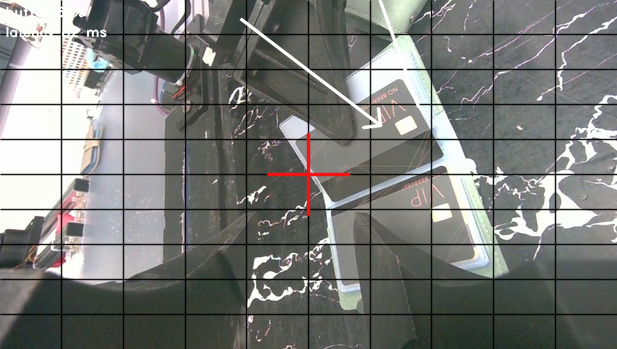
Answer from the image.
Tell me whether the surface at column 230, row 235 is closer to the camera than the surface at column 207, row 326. No.
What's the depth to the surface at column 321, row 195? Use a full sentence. In camera coordinates, the surface at column 321, row 195 has a depth of 25.0 cm.
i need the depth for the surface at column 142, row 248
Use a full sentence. Along the camera's viewing axis, the surface at column 142, row 248 is 45.0 cm out.
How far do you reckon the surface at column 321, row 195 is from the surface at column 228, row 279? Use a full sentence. The 3D distance between the surface at column 321, row 195 and the surface at column 228, row 279 comes to 16.4 cm.
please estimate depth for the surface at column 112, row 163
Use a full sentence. From where the picture was taken, the surface at column 112, row 163 is about 64.2 cm away.
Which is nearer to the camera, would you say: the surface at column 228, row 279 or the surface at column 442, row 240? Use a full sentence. Out of the surface at column 228, row 279 and the surface at column 442, row 240, closest to the camera is the surface at column 228, row 279.
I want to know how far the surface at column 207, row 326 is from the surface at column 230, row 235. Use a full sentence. Measured in 3D, the distance from the surface at column 207, row 326 to the surface at column 230, row 235 is 3.8 cm.
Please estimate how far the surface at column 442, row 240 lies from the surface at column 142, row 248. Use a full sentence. Between the surface at column 442, row 240 and the surface at column 142, row 248, the distance is 42.3 cm.
